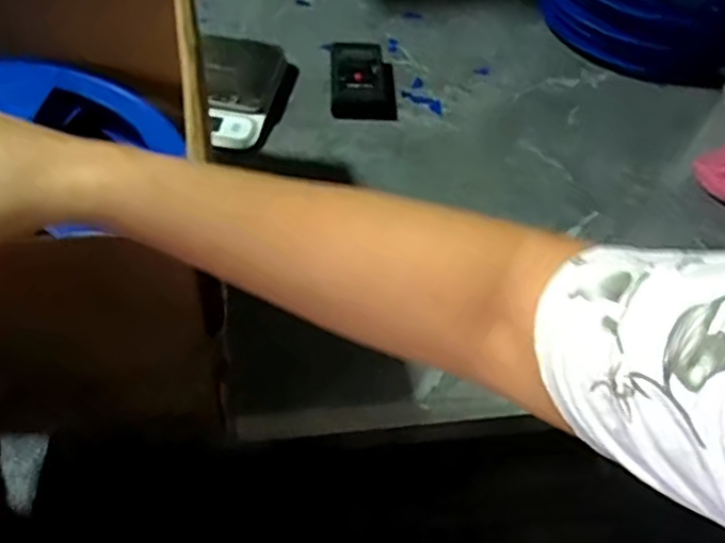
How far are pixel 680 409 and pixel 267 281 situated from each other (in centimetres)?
18.7

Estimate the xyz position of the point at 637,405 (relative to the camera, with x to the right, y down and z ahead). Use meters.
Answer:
(0.096, 0.047, 0.251)

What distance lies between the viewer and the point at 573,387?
0.278m

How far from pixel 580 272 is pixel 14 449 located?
29.9 cm

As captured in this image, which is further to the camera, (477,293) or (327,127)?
(327,127)

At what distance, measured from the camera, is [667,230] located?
853 millimetres

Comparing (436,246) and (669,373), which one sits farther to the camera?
(436,246)

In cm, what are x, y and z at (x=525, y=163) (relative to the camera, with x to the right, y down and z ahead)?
(20.2, -13.5, 89.3)

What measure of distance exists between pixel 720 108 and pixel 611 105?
15.5 cm

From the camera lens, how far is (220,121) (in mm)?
887

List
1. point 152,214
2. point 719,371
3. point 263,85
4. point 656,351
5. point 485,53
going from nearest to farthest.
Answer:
1. point 719,371
2. point 656,351
3. point 152,214
4. point 263,85
5. point 485,53

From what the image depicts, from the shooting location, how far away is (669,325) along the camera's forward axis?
24.8cm

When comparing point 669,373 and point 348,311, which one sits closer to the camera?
point 669,373

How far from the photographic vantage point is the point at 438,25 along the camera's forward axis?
1.088 meters

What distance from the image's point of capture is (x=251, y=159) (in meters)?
0.876

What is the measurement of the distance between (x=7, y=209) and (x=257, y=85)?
65.2 cm

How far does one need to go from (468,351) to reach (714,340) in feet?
0.423

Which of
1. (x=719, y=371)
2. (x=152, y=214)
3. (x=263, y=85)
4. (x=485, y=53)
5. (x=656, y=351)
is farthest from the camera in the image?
(x=485, y=53)

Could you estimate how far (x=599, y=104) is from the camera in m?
1.005

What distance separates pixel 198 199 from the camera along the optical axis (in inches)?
12.60

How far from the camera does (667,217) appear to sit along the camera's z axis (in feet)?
2.827

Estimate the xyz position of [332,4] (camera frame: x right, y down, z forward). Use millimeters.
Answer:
(-47, -409, 1099)

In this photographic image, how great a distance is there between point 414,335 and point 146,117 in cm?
44.5
